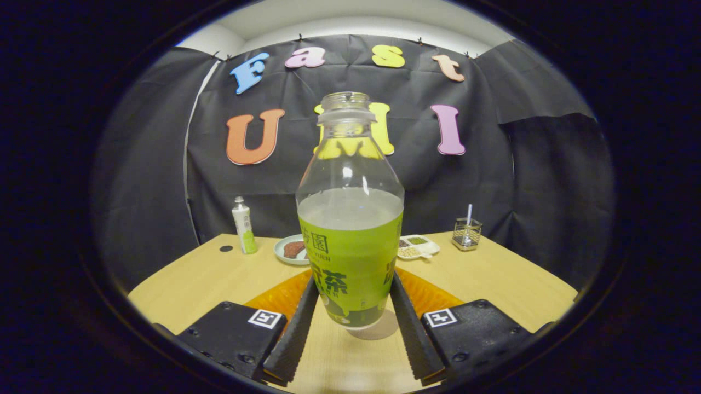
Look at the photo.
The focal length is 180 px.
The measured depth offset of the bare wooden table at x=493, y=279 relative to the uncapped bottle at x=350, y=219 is 0.212 meters.
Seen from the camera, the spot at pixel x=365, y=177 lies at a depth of 0.087 meters.
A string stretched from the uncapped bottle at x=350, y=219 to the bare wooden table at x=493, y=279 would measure 0.463 meters.
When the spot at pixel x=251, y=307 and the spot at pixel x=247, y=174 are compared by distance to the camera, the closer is the spot at pixel x=251, y=307.
